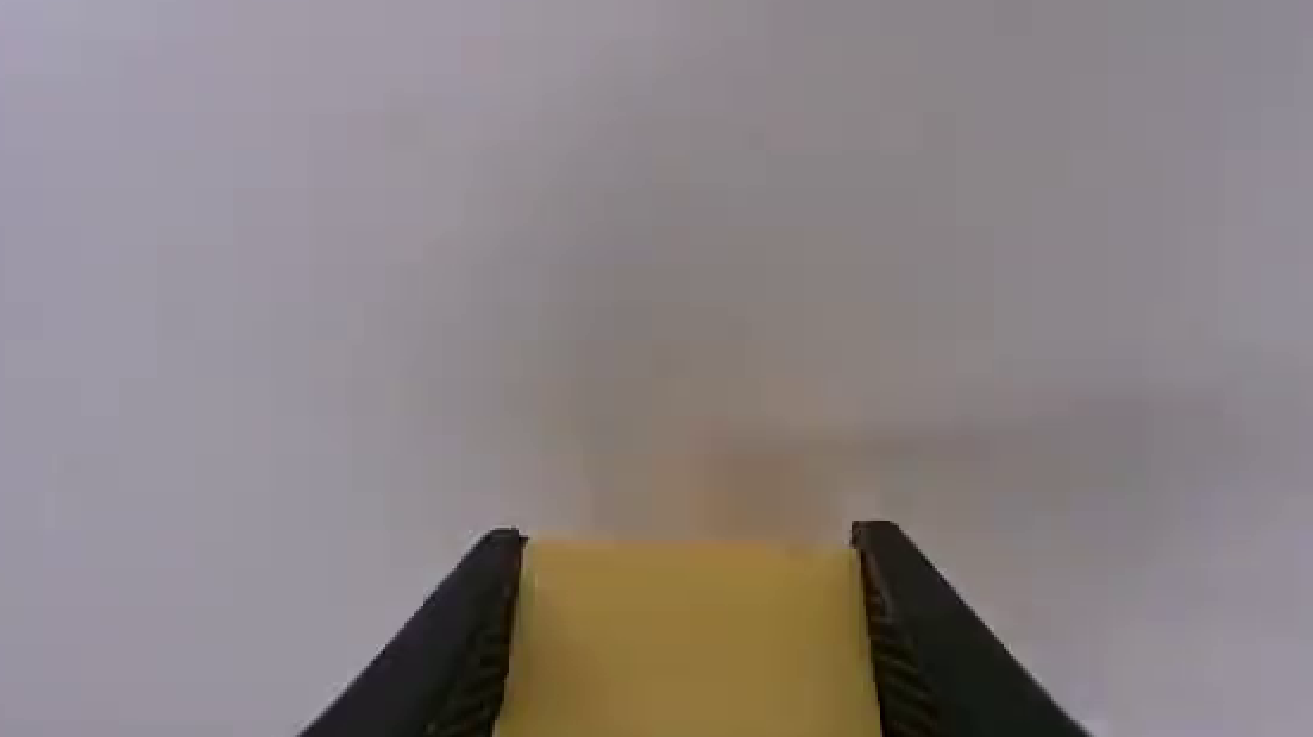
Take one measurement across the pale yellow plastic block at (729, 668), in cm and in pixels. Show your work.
True span ≈ 3.1 cm
Endpoints: (510, 668), (869, 668)
Span in pixels = 869 - 510 = 359 px
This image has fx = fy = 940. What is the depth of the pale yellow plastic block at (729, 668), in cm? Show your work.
Depth = focal length · true span / span in pixels = 940 · 3.1 / 359 = 8.1 cm
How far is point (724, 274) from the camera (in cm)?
10.5
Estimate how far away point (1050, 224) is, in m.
0.098
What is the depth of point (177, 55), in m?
0.102
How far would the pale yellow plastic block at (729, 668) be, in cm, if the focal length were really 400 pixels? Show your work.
Depth = focal length · true span / span in pixels = 400 · 3.1 / 359 = 3.5 cm
